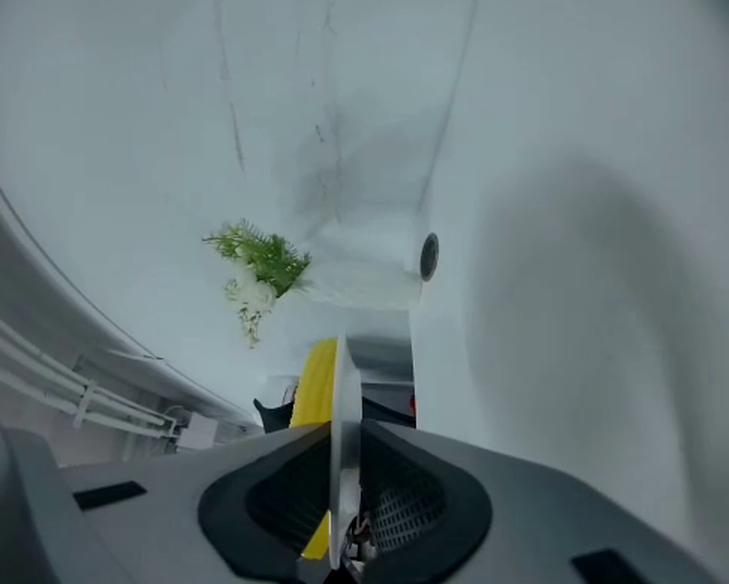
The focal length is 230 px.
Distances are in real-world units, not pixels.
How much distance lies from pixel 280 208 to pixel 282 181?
5.6 centimetres

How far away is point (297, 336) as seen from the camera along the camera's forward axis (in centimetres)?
81.3

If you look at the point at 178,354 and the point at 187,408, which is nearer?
the point at 178,354

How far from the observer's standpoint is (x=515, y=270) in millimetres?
147

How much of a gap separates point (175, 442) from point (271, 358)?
2844 millimetres

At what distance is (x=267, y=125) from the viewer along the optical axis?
0.289 m

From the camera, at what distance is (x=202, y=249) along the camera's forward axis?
486mm

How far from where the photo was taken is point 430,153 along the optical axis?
31.7cm

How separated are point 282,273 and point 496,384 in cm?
28.0

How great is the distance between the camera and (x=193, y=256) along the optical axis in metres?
0.505

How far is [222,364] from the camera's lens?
1.132m

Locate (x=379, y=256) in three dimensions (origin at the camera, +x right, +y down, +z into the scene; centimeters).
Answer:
(3.2, -7.6, 48.3)

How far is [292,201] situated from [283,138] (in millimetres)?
113

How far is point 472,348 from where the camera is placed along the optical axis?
0.634 ft

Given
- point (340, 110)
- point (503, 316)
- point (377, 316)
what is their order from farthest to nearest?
point (377, 316) > point (340, 110) > point (503, 316)

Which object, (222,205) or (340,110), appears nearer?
(340,110)

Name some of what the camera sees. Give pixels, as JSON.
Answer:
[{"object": "plate", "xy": [339, 385]}]

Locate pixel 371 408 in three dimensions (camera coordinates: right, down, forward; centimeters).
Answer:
(3.0, 40.9, 73.8)
